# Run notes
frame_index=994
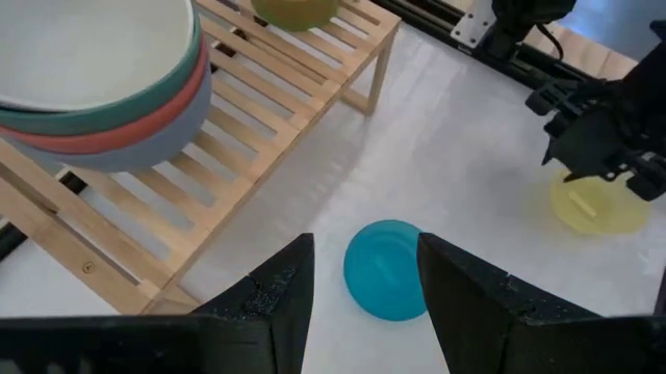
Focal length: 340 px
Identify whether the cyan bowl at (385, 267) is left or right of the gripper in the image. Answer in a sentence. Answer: To line up with the cyan bowl at (385, 267), the gripper must shift right.
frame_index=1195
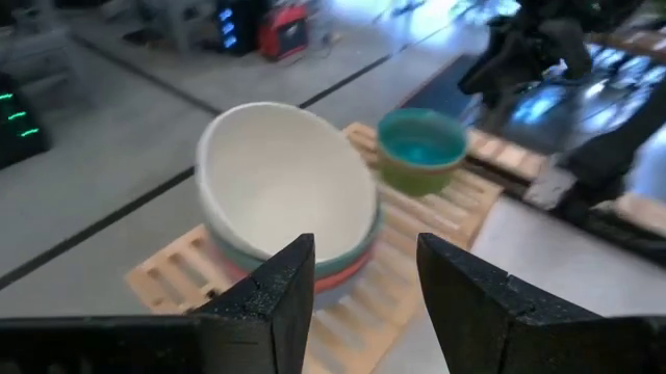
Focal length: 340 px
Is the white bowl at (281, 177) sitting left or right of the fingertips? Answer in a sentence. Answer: To bring the tool in line with the white bowl at (281, 177), nudge it left.
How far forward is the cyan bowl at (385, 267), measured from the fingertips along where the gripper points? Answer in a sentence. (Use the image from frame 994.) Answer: Projected onto the approach axis, the distance from the fingertips to the cyan bowl at (385, 267) comes to 29.2 centimetres.
